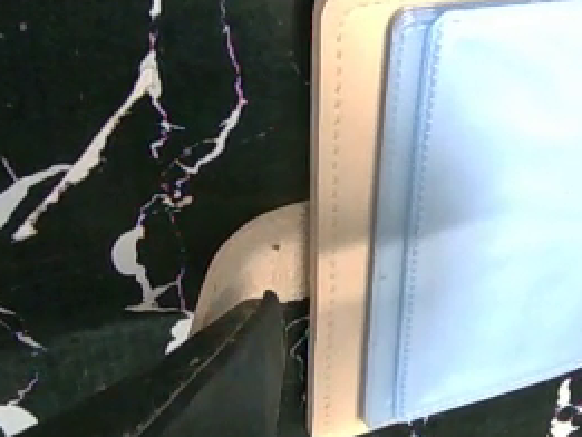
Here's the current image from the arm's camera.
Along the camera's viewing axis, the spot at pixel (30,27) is 12.5 centimetres out.
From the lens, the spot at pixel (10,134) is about 13.4 centimetres away.
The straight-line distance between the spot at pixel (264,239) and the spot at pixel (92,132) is 3.7 centimetres.
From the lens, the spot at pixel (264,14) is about 13.5 centimetres away.
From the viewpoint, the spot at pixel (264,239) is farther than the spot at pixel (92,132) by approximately 2.2 centimetres.
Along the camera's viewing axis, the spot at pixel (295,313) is 17.3 centimetres out.
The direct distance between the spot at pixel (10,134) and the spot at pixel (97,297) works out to 3.4 centimetres.
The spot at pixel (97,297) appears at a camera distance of 15.6 centimetres.
